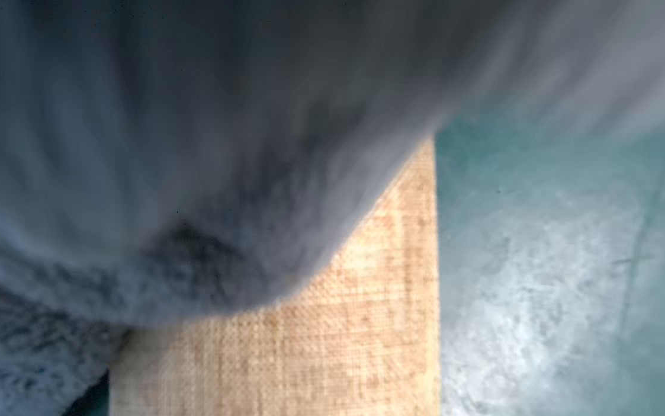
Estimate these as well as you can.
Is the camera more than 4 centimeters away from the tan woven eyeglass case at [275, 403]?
Yes.
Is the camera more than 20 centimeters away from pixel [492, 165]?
No.
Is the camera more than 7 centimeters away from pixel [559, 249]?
Yes.
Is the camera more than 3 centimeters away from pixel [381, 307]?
Yes.
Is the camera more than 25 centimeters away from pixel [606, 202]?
No.
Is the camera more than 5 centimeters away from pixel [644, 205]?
Yes.
